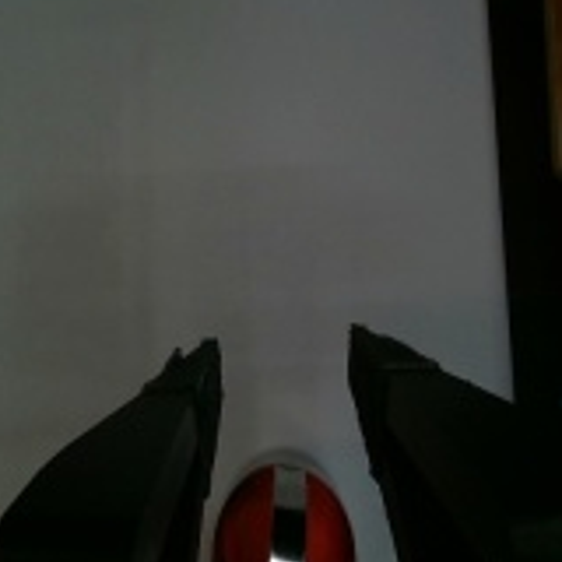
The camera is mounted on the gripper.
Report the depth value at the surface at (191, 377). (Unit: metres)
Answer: Along the camera's viewing axis, the surface at (191, 377) is 0.116 metres out.
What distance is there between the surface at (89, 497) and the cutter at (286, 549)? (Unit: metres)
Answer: The cutter at (286, 549) lies at a distance from the surface at (89, 497) of about 0.099 metres.
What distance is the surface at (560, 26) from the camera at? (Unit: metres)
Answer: From where the picture was taken, the surface at (560, 26) is about 0.252 metres away.
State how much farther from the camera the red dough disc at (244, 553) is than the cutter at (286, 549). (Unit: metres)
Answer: The difference in camera distance, the red dough disc at (244, 553) minus the cutter at (286, 549), is 0.031 metres.
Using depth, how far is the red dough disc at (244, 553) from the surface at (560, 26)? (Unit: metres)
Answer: Straight-line distance, the red dough disc at (244, 553) to the surface at (560, 26): 0.217 metres.
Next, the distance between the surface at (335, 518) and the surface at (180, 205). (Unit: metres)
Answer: The real-world distance between the surface at (335, 518) and the surface at (180, 205) is approximately 0.124 metres.
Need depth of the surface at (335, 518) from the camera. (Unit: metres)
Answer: Seen from the camera, the surface at (335, 518) lies at a depth of 0.200 metres.
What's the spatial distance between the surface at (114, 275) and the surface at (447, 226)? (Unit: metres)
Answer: The surface at (114, 275) and the surface at (447, 226) are 0.153 metres apart.
